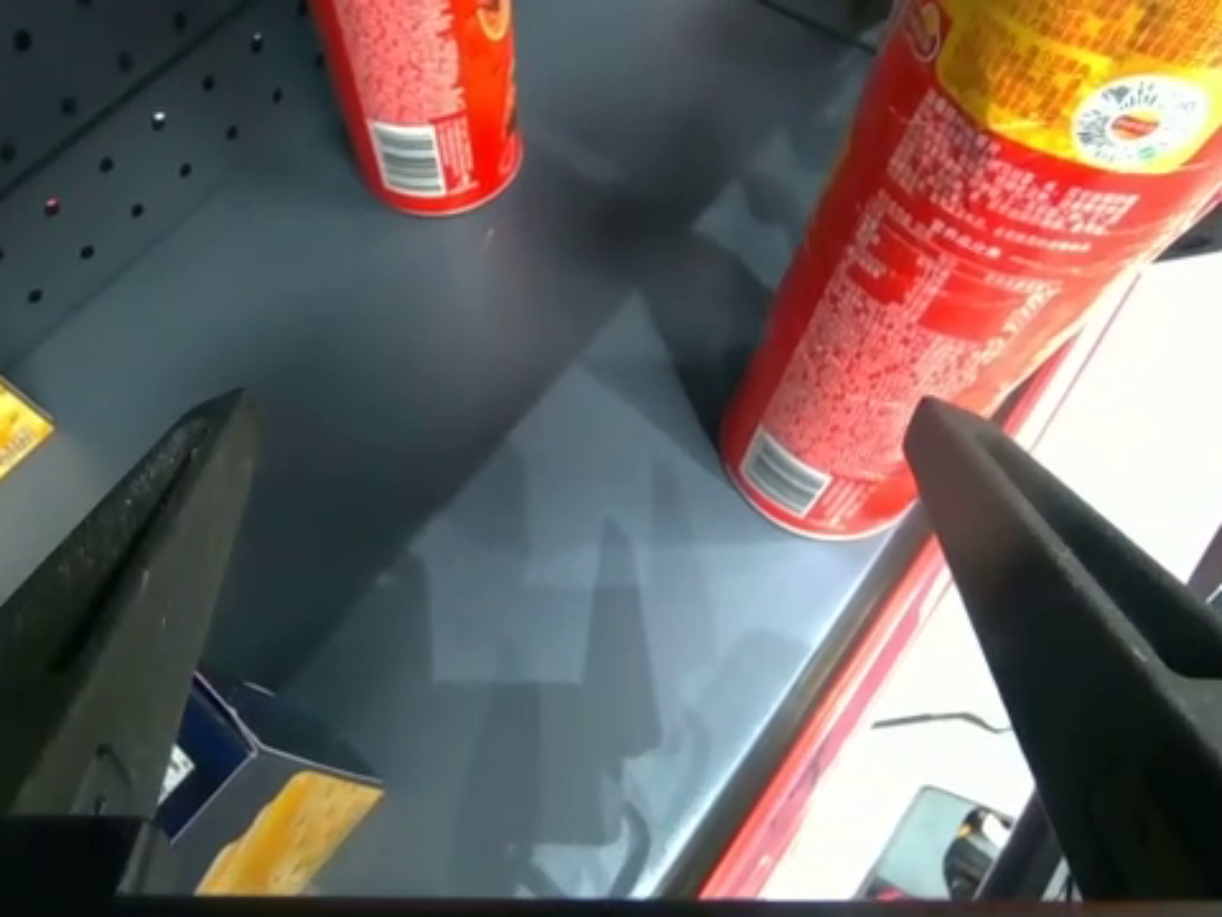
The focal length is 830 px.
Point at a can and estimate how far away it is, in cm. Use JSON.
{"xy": [1062, 126], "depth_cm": 12.1}
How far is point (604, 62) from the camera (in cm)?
35.6
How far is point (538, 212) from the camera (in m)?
0.323
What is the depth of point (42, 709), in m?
0.072
